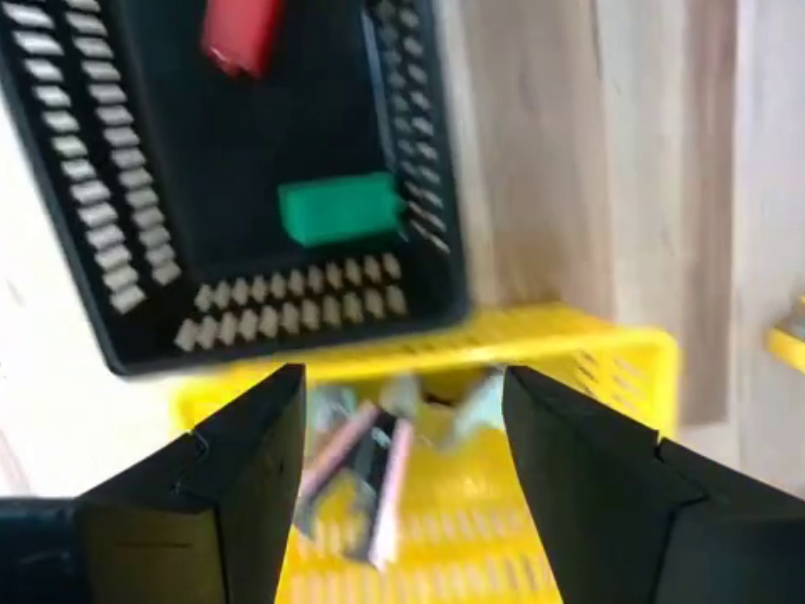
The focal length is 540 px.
In the image from the wrist camera, what shift lines the gripper up on the green stapler at pixel 341,212? (Unit: millimetres)
left by 16 millimeters, up by 24 millimeters
In the image from the wrist camera, what shift lines the gripper up on the red stapler at pixel 238,34? (Unit: millimetres)
left by 47 millimeters, up by 77 millimeters
In the image from the wrist camera, what shift lines the gripper up on the black bin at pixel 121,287? (Unit: millimetres)
left by 84 millimeters, up by 3 millimeters
how far in front of the tool tip is the red stapler at pixel 238,34, along the approach
(Unit: millimetres)
85 millimeters
What's the along-axis gap between the gripper tips and the green stapler at pixel 341,212? (Unit: millimetres)
82 millimeters
